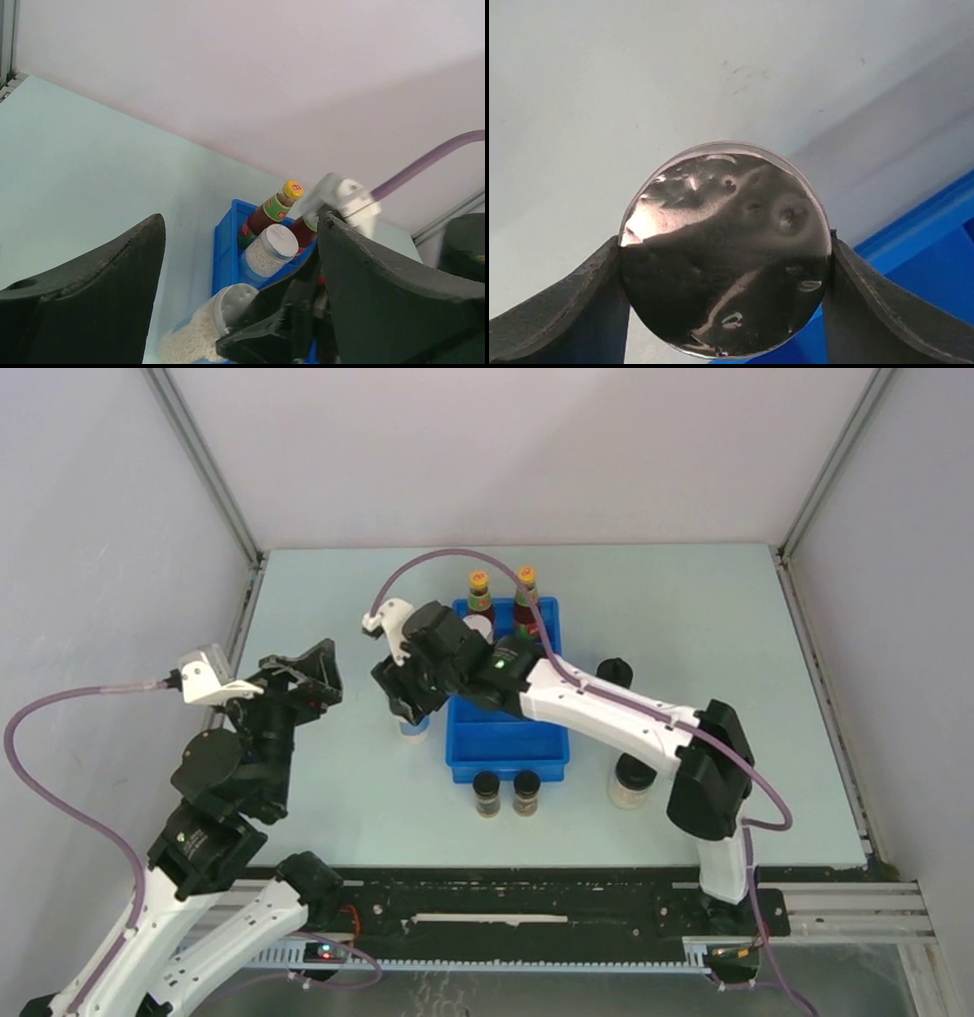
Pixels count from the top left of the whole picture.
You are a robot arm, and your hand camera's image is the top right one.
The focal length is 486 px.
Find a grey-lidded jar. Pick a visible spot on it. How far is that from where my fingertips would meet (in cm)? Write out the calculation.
Where the fingertips would meet: pixel (728, 246), depth ≈ 14.9 cm
Grey-lidded jar: pixel (726, 248), depth ≈ 12.6 cm
Forward = object depth - fingertip depth = 12.6 - 14.9 = -2.3 cm
Right of the fingertips ≈ 0.0 cm
Down from the fingertips ≈ -0.2 cm
Distance = √(forward² + right² + down²) = √((-2.3)² + 0.0² + (-0.2)²) = 2.3 cm
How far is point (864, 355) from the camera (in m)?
0.10
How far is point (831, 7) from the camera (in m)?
0.34
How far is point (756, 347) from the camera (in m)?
0.13
